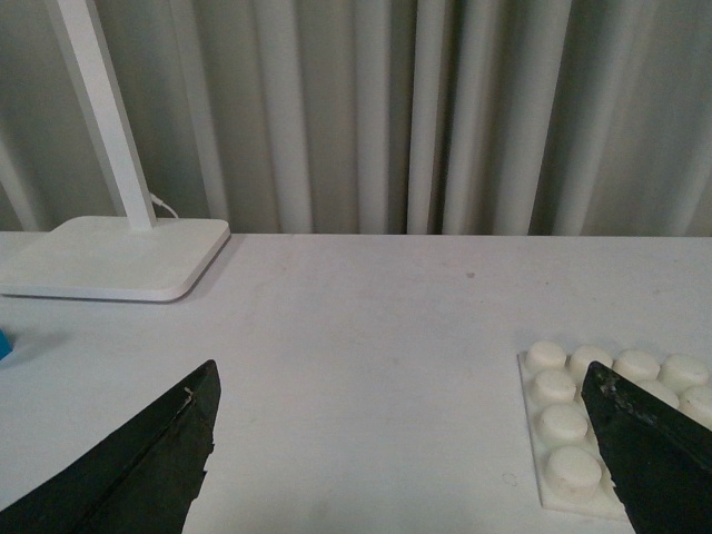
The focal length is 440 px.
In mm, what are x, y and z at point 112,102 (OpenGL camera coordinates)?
(-253, 177, -457)

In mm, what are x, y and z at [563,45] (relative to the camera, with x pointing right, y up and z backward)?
(210, 230, -444)

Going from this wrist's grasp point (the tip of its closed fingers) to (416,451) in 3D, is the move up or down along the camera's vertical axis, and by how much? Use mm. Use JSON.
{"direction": "down", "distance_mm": 95}

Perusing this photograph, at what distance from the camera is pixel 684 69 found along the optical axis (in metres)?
0.48

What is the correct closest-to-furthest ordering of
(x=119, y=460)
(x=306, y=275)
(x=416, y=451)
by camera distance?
1. (x=119, y=460)
2. (x=416, y=451)
3. (x=306, y=275)

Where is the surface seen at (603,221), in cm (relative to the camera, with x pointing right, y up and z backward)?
(32.5, 6.6, -57.8)

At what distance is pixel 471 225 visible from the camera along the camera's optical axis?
58.3 centimetres

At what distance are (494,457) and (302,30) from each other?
0.46 m

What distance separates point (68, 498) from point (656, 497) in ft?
0.32

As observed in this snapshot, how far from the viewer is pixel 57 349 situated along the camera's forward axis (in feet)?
1.27

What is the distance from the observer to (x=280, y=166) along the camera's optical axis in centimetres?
56.4

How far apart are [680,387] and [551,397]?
96mm

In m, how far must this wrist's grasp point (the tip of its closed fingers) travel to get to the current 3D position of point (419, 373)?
0.27

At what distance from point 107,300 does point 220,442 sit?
0.796 ft

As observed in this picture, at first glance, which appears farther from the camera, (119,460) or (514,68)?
(514,68)

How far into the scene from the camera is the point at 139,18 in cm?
49.4

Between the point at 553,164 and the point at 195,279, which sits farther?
the point at 553,164

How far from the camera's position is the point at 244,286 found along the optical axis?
0.48 metres

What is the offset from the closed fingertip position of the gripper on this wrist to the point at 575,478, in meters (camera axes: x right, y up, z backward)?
(0.120, -0.098, -0.156)

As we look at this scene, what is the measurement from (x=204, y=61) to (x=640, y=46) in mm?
470

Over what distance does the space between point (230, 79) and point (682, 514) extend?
22.04 inches

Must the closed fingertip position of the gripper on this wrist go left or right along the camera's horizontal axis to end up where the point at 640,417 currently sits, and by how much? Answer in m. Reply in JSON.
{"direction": "right", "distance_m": 0.045}

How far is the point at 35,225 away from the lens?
0.63m

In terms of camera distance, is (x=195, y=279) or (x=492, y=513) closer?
(x=492, y=513)

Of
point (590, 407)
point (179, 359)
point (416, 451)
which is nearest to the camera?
point (590, 407)

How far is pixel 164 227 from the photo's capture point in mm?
566

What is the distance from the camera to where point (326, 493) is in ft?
0.87
